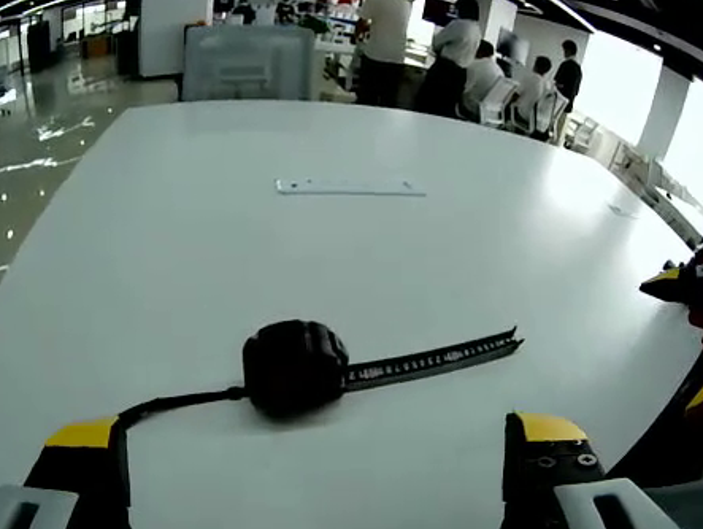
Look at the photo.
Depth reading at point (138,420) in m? It's roughly 0.233 metres from the lens.
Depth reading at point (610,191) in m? It's roughly 1.001 metres from the lens.
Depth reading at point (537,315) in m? It's roughly 0.428 metres from the lens.
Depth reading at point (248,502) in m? It's roughly 0.209 metres from the lens.
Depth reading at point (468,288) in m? It's roughly 0.443 metres from the lens.
